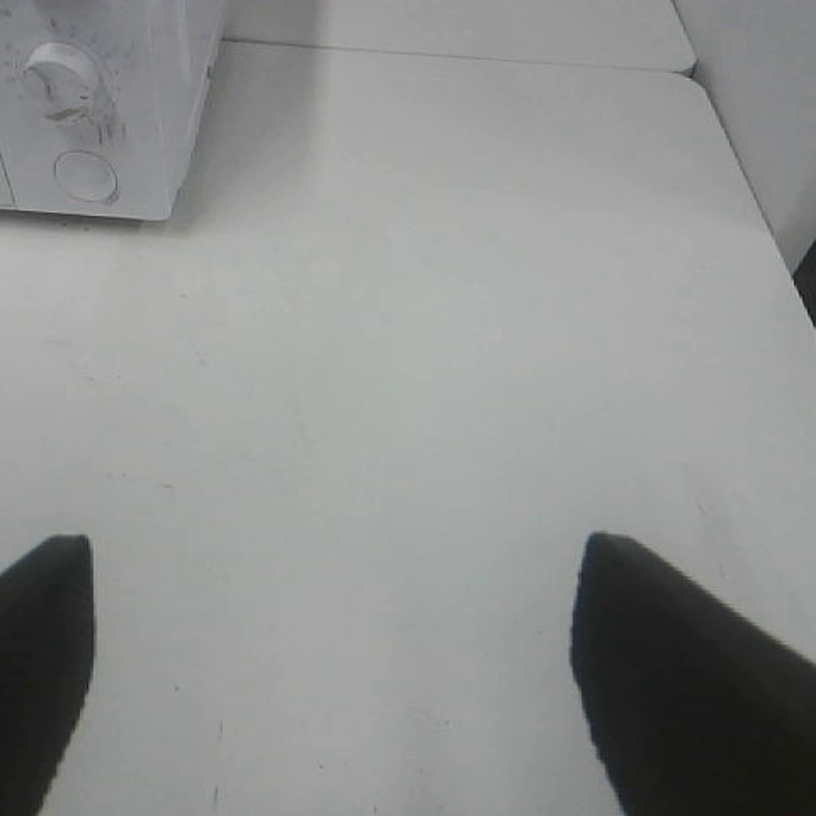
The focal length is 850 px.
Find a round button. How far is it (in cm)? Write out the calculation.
Pixel: (84, 174)
Endpoints: (56, 176), (116, 176)
Apparent span = 116 - 56 = 60 px
Actual span ≈ 3.4 cm
Distance from the camera = focal length * actual span / apparent span = 850 * 3.4 / 60 = 48.2 cm
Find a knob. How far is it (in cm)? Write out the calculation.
Pixel: (60, 77)
Endpoints: (29, 95), (97, 70)
Apparent span = sqrt((97 - 29)^2 + (95 - 70)^2) = 72 px
Actual span ≈ 3.7 cm
Distance from the camera = focal length * actual span / apparent span = 850 * 3.7 / 72 = 43.7 cm
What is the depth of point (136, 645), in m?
0.363
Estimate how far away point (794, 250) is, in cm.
57.9
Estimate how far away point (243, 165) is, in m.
0.582
